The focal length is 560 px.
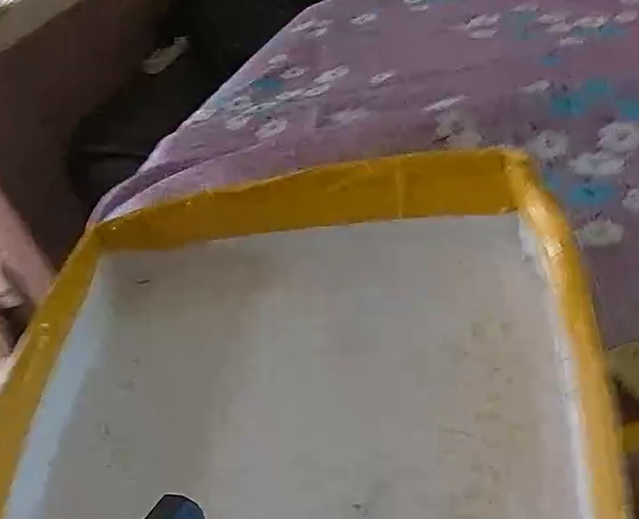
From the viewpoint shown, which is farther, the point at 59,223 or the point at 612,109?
the point at 59,223

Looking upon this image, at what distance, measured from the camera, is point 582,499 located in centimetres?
13.2

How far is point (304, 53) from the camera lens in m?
0.490

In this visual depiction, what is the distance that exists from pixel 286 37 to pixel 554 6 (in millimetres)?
264

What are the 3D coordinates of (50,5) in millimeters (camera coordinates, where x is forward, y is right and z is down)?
(1148, -684, -628)

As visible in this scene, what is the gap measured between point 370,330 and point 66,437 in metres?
0.146

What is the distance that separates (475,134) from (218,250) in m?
0.146

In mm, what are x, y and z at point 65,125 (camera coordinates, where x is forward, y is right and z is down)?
(1239, -632, -337)

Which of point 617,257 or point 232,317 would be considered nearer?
point 617,257

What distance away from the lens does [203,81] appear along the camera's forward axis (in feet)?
4.550

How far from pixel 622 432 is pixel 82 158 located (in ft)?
4.344

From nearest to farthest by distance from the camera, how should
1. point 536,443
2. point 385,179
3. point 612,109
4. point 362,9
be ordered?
point 536,443, point 385,179, point 612,109, point 362,9

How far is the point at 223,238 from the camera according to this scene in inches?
10.64

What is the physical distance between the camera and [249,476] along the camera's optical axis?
184 millimetres

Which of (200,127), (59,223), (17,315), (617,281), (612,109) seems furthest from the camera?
(17,315)

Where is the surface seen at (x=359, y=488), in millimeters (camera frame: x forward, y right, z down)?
(167, 11, 73)

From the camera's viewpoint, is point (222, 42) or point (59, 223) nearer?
point (59, 223)

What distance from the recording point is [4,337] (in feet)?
4.721

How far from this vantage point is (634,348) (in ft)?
0.534

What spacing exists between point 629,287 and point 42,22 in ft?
4.466

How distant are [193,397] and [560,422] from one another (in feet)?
0.461

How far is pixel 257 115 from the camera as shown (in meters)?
0.396

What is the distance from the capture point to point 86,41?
1.259 metres
